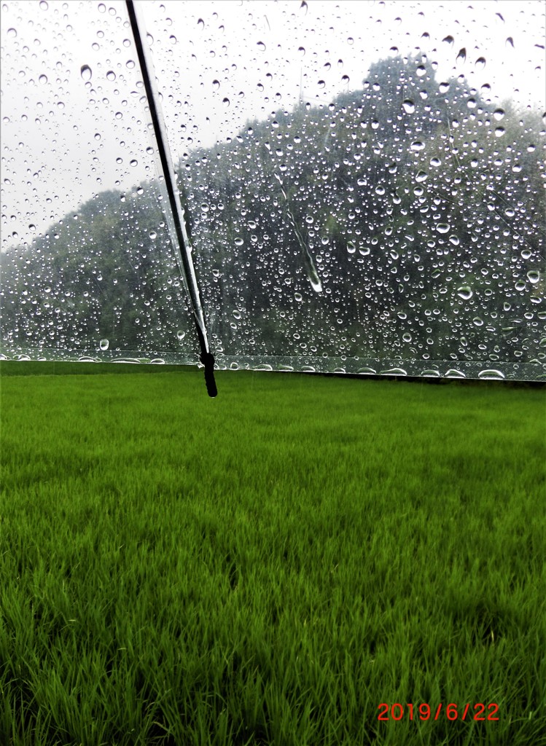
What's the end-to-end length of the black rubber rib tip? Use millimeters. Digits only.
19
